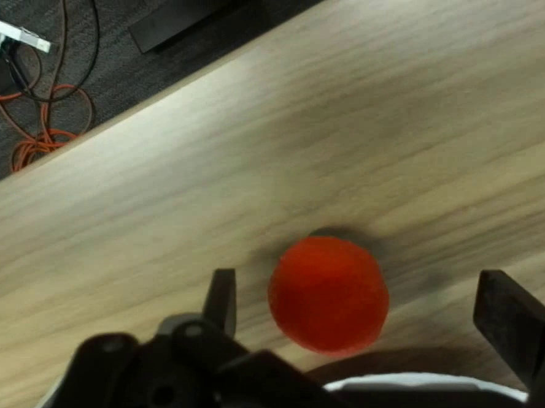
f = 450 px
Prompt: How far does the red ball lie from the point of view of this shot? A rough figure will do. Reply in plain English.
Response: The camera is 15 centimetres from the red ball.

Prompt: Please work out how wide the red ball is. A rough figure will do. Reply in plain English.
Response: Somewhere near 4 centimetres.

